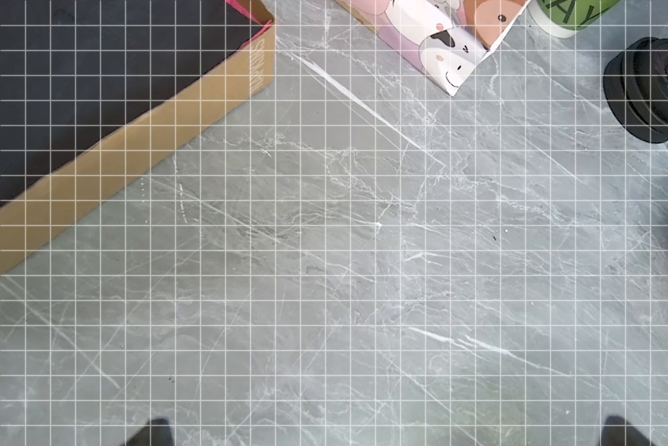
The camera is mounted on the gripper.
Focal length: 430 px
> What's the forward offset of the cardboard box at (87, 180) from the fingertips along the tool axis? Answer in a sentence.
Along the gripper's pointing direction, the cardboard box at (87, 180) lies ahead of the fingertips by 13 cm.
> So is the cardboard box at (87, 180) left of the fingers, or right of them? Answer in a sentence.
In this image, the cardboard box at (87, 180) sits on the gripper's left.
